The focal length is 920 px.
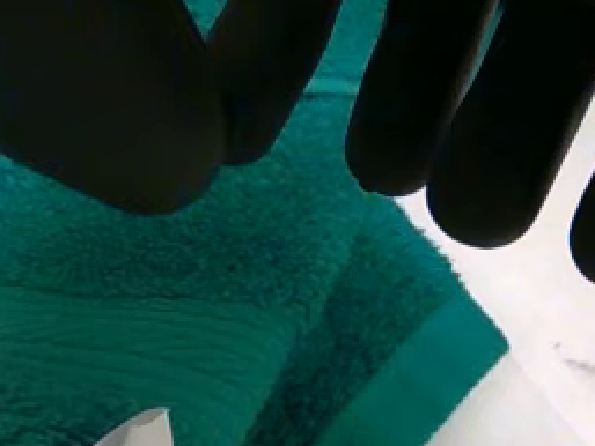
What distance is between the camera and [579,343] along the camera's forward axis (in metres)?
0.303

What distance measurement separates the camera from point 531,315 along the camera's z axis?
29.9 cm

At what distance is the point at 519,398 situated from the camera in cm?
26.8

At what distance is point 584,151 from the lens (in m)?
0.402
